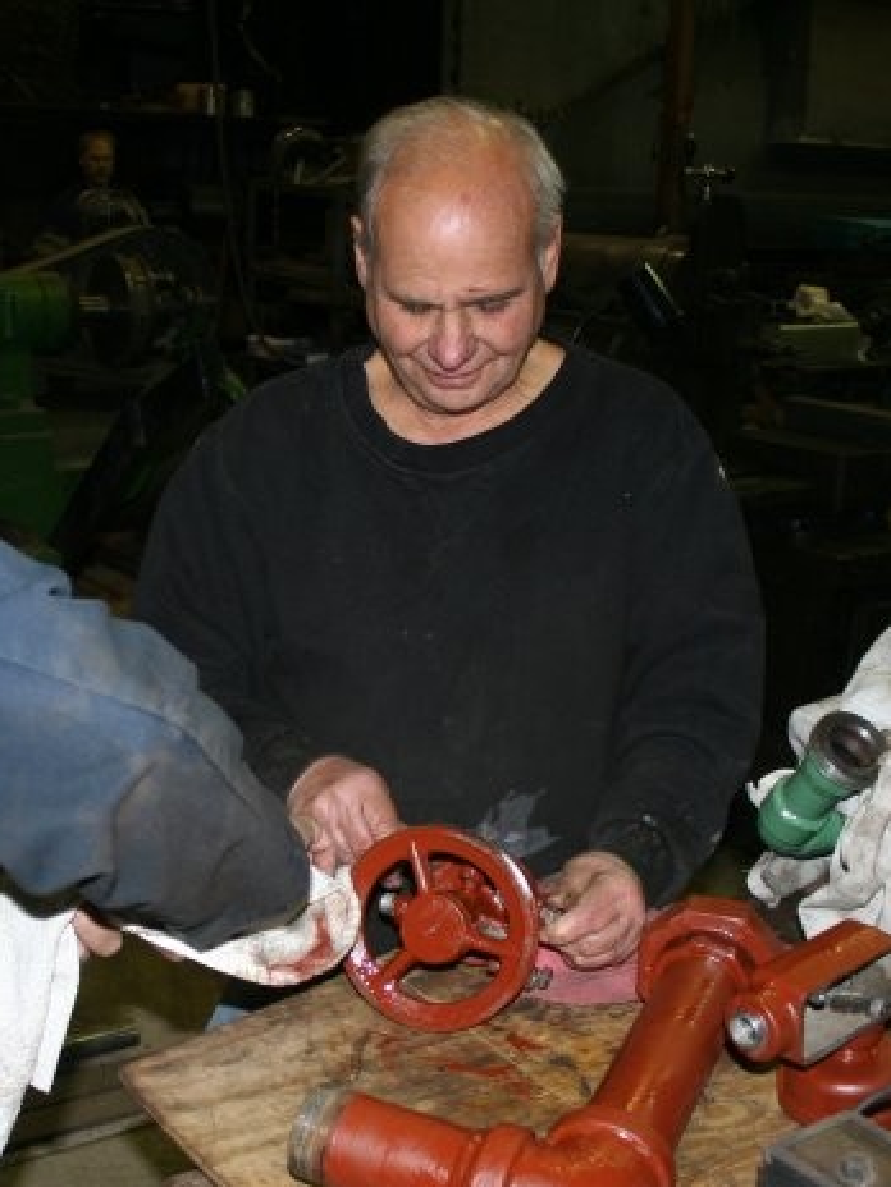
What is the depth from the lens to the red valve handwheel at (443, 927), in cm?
126.0
